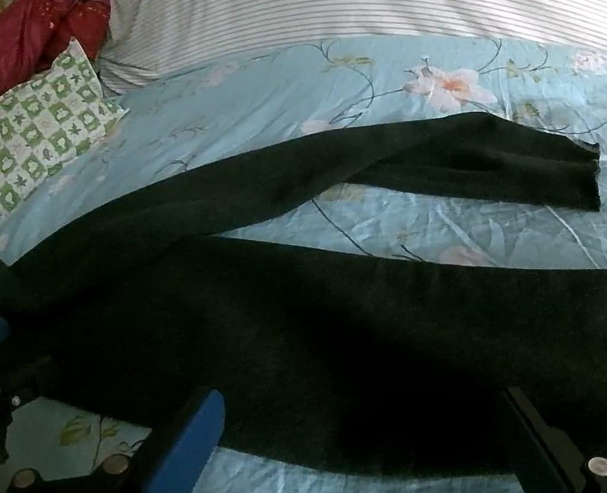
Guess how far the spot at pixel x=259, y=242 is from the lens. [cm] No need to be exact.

Around 24 cm.

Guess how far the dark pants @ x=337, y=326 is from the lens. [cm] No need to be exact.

Around 18 cm.

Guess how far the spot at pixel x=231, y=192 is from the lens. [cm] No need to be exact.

Around 29 cm.

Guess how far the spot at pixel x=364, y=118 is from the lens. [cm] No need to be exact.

Around 37 cm.

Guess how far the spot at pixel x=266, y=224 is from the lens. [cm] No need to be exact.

Around 28 cm.

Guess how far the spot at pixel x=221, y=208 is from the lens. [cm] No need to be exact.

Around 28 cm.

